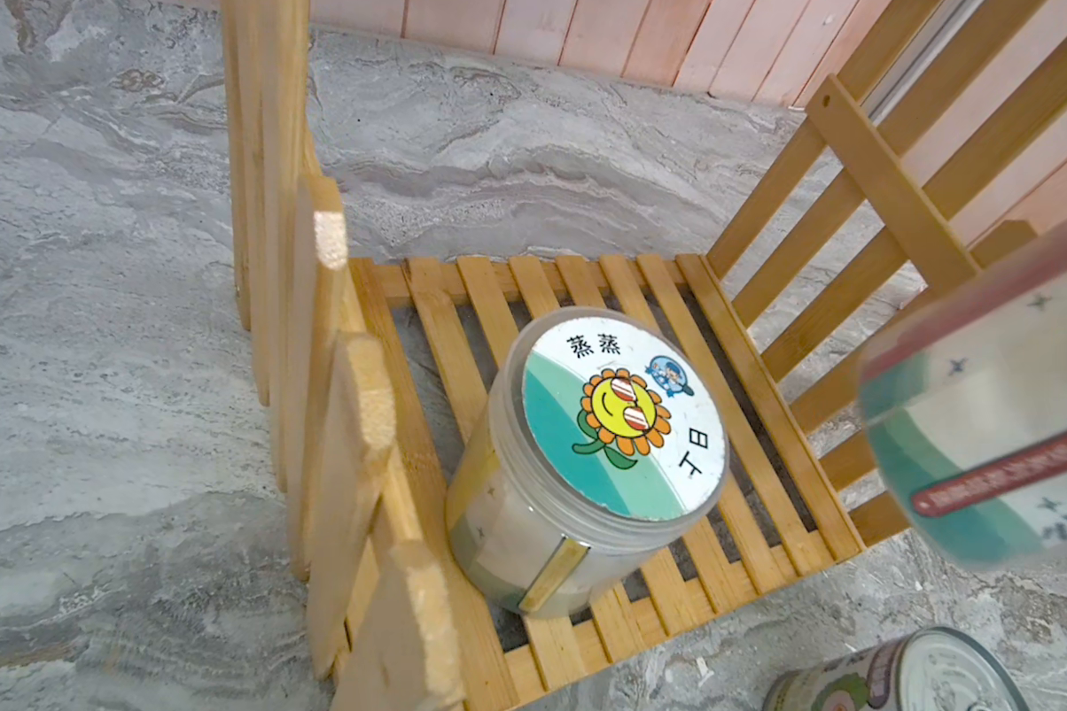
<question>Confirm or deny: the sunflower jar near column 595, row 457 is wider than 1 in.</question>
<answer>yes</answer>
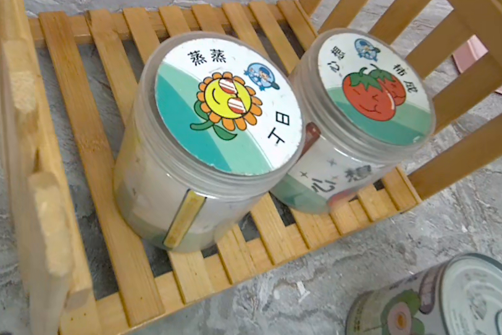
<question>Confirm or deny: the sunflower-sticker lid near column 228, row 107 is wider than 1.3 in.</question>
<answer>yes</answer>
